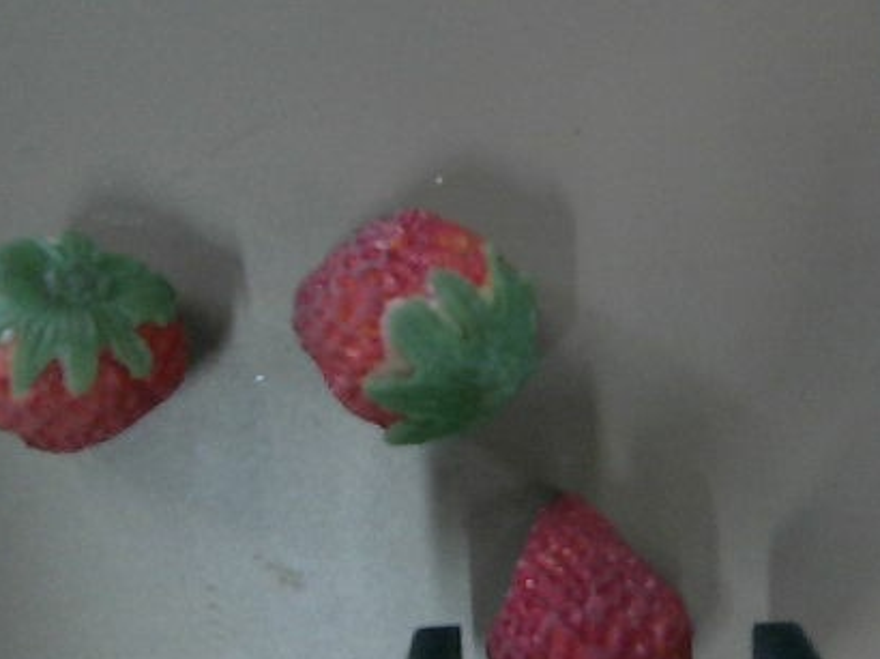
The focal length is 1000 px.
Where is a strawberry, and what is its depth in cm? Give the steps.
Location: (67, 333)
Endpoints: (53, 239), (82, 447)
Span in pixels = √((82 − 53)² + (447 − 239)²) = 210 px
Actual span ≈ 3.1 cm
Depth = focal length × actual span ÷ span in pixels = 1000 × 3.1 ÷ 210 = 14.8 cm
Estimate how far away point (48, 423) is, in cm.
14.3
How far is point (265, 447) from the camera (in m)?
0.166
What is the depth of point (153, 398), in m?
0.152
